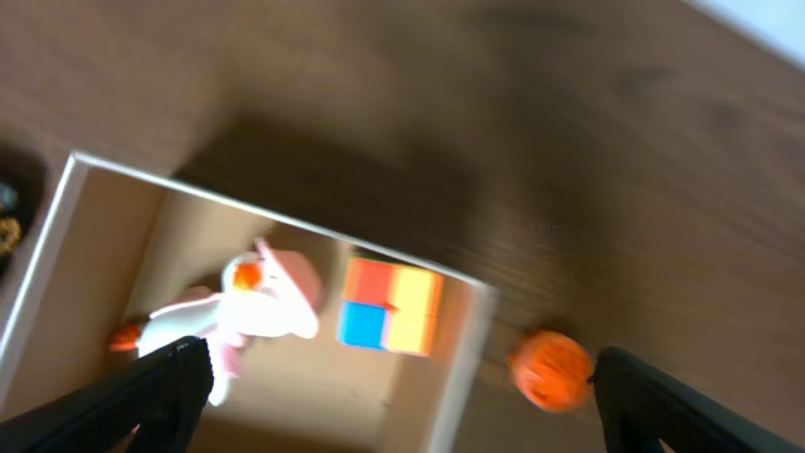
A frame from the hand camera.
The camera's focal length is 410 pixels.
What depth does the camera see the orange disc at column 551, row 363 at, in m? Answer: 0.286
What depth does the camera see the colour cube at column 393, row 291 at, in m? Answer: 0.235
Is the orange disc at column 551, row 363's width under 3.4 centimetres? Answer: no
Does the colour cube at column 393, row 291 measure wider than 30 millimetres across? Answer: yes
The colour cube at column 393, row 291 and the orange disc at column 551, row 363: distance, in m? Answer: 0.136
